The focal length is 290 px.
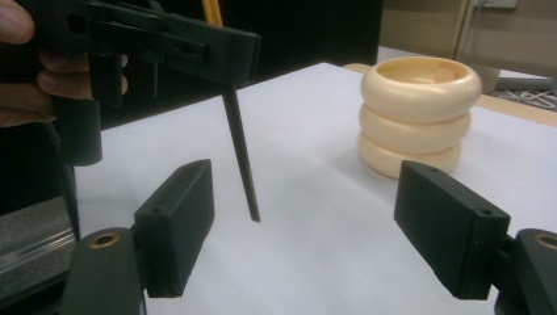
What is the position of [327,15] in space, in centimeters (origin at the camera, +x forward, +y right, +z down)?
(98.0, 17.1, -49.1)

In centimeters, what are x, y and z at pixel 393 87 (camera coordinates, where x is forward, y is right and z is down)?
(24.5, 9.9, -6.0)

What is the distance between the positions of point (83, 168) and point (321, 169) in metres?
0.295

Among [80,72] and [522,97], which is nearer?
[80,72]

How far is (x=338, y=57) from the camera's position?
111.2cm

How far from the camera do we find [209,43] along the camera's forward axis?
0.493ft

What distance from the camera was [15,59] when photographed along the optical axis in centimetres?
19.0

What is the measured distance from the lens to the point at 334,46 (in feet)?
3.510

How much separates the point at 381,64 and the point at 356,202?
0.138 metres

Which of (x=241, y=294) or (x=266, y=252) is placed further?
(x=266, y=252)

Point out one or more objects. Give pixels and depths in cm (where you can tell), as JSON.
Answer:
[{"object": "thin black handle", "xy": [239, 151]}, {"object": "cream holder", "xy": [417, 114], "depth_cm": 24.0}]

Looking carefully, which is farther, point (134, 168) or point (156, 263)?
point (134, 168)

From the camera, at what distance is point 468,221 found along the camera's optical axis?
70 millimetres

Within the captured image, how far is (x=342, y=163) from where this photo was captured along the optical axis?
319mm

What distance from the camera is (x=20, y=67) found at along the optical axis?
194mm

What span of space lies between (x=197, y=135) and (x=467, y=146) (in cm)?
33.8

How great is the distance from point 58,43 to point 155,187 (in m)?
0.174

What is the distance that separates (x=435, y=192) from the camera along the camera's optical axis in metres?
0.083
